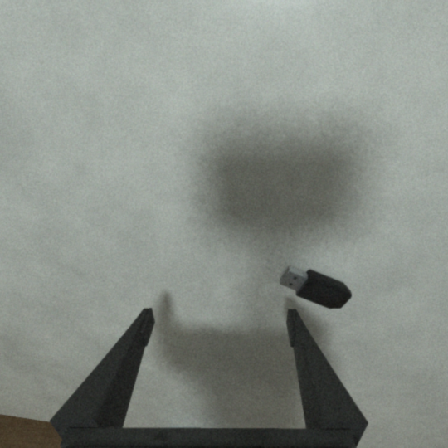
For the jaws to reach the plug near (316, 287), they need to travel 5.5 cm to the right, 1.4 cm up and 0.8 cm forward.
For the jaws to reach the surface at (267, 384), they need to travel 3.5 cm to the right, 11.3 cm down and 2.4 cm forward.
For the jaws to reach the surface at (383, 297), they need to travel 9.8 cm to the right, 0.2 cm up and 1.2 cm forward.
